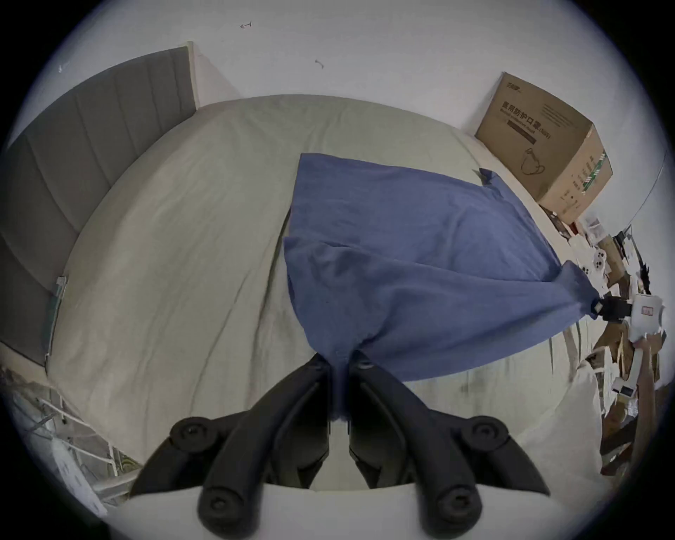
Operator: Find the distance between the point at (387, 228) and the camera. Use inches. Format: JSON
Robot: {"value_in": 10.2}
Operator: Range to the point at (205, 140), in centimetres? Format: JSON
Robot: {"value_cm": 36.5}
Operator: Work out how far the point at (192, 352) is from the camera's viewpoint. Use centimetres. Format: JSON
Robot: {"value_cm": 15.1}
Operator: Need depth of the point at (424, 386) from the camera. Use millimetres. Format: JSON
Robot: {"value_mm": 163}
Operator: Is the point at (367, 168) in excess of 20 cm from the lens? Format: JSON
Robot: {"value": true}
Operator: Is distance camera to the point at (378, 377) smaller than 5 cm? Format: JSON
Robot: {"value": false}
